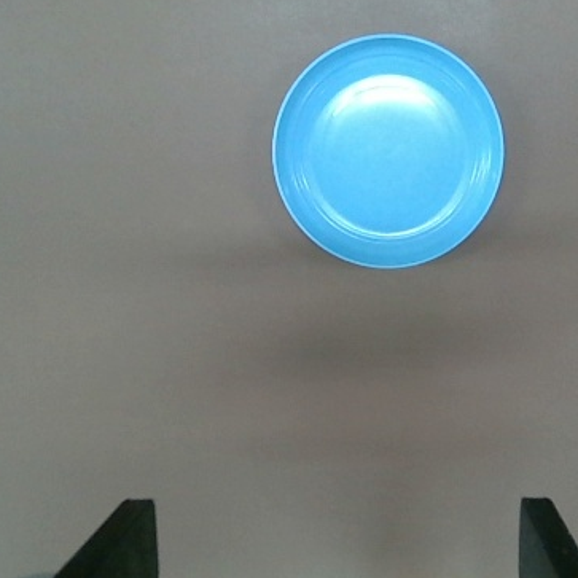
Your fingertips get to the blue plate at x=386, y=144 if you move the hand two centimetres to the right, fifteen centimetres up and thirty-nine centimetres forward.
